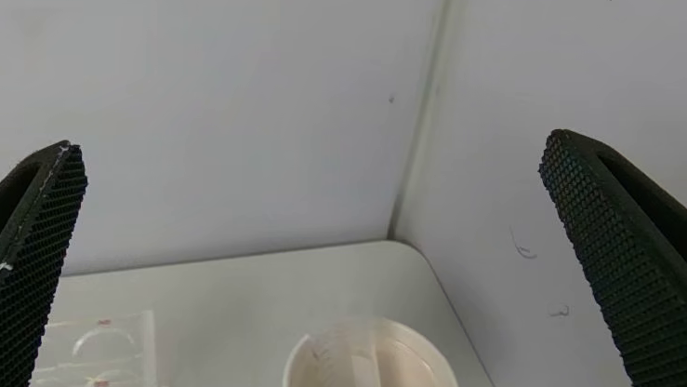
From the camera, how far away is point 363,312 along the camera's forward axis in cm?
41.7

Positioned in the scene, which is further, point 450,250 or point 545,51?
point 450,250

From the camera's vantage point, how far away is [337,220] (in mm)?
460

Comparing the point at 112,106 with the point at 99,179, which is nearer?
the point at 112,106

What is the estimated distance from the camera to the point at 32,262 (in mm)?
93

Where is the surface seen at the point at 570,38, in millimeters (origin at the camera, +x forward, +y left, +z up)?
(283, -100, 69)

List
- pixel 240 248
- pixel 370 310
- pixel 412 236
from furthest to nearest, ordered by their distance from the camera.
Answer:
1. pixel 412 236
2. pixel 240 248
3. pixel 370 310

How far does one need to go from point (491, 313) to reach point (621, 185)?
28.1cm

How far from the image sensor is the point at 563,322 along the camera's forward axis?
1.020 feet

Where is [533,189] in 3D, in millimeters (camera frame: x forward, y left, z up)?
(323, -95, 2)

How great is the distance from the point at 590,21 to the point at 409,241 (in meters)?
0.245

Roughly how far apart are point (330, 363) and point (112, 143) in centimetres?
18.7

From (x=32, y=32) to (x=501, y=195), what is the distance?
26.9 centimetres

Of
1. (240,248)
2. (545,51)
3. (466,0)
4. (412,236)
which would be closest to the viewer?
(545,51)

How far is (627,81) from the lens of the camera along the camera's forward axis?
25.4 cm

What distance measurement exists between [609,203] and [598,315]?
199mm

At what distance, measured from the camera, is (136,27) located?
0.313 meters

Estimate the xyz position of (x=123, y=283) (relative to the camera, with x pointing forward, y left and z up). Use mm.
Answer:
(407, 154, -63)

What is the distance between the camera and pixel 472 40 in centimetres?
36.1

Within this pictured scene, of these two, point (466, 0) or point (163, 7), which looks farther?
point (466, 0)

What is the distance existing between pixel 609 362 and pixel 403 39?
20.7cm

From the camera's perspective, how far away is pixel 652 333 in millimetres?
95

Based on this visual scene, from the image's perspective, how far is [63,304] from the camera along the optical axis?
38.7 cm
